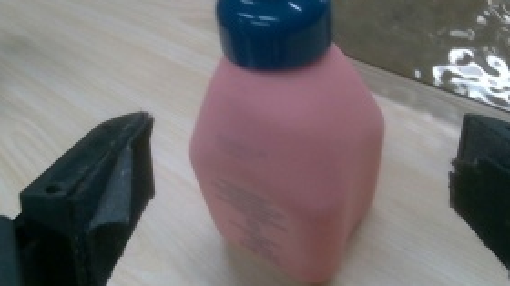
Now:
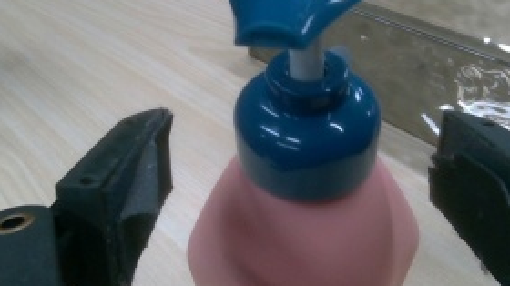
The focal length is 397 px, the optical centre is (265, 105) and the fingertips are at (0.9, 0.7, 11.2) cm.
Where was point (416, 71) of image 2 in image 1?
[388, 14]
